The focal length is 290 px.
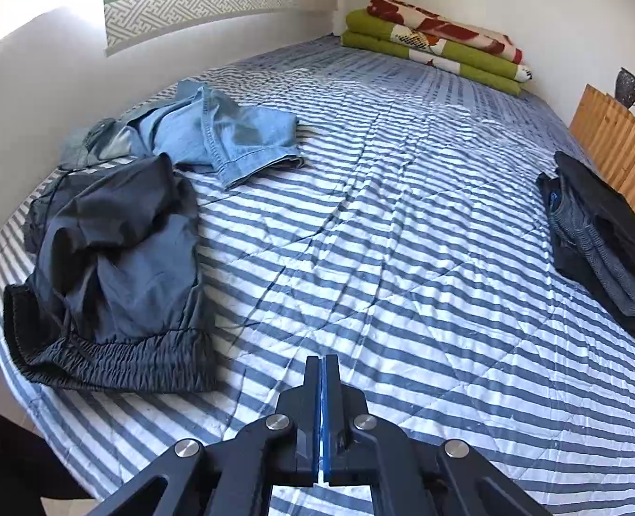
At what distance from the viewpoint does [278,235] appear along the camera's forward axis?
0.305m

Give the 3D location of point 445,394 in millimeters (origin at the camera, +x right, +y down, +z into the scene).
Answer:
(104, 107, 200)

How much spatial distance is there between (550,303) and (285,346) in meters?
0.295

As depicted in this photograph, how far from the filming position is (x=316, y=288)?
264mm

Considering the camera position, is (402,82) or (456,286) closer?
(456,286)

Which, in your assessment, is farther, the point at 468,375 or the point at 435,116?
the point at 435,116

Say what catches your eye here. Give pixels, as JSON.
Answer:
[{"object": "dark vase", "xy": [627, 87]}]

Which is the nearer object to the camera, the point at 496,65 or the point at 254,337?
the point at 254,337

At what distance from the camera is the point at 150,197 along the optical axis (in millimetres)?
294

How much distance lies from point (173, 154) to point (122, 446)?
1.233ft

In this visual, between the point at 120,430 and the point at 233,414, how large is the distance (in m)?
0.107

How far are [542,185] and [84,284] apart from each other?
0.656 metres

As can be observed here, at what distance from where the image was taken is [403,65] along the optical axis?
2.873 feet

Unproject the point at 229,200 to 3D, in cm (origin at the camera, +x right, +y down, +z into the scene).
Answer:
(-10.8, -7.2, 34.4)

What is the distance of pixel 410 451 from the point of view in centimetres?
6.0

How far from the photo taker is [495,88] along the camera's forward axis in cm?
90.9

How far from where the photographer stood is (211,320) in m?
0.240

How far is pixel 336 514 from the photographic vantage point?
0.145 meters
